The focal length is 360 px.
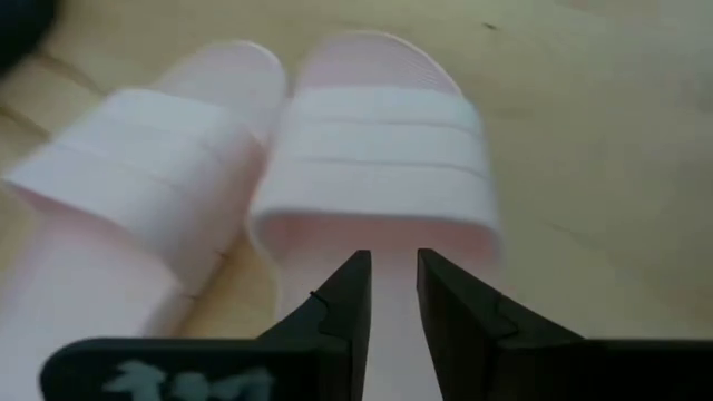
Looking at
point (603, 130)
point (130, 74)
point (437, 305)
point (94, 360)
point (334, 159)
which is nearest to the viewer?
point (94, 360)

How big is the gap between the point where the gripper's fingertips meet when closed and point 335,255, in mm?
74

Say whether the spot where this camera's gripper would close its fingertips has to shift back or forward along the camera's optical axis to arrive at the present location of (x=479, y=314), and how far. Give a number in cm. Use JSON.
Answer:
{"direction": "back", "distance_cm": 4.4}

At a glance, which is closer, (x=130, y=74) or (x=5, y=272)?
(x=5, y=272)

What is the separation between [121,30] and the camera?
267 millimetres

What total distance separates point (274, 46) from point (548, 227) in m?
0.201

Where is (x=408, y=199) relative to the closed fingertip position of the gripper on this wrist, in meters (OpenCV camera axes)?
(0.008, -0.020, 0.022)

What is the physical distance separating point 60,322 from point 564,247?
0.253 metres

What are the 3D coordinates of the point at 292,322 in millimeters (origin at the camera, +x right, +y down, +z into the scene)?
(-11, 21, 62)

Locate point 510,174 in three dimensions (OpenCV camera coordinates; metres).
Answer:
(0.079, -0.015, 0.186)

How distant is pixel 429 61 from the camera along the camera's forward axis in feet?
0.709

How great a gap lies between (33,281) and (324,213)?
0.181 metres

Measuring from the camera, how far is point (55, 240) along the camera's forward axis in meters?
0.200

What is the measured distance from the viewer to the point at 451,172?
0.138 meters

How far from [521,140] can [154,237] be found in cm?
18.1

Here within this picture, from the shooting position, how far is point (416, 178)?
0.135m

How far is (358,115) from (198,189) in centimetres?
7.2

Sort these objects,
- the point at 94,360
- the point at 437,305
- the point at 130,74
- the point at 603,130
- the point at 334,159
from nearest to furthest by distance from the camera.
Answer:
the point at 94,360, the point at 437,305, the point at 334,159, the point at 603,130, the point at 130,74

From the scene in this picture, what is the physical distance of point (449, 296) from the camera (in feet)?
0.250

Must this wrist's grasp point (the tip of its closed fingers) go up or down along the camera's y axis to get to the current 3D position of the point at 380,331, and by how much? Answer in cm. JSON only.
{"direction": "down", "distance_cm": 4.0}

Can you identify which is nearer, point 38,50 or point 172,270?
point 172,270

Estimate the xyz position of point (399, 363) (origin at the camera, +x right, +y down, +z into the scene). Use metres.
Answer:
(0.018, 0.071, 0.159)

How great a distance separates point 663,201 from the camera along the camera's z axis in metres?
0.171

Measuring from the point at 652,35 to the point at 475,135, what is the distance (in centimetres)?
15.0

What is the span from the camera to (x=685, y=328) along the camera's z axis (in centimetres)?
15.1

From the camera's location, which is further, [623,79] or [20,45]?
[20,45]

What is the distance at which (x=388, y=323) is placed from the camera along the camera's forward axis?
16.6 centimetres
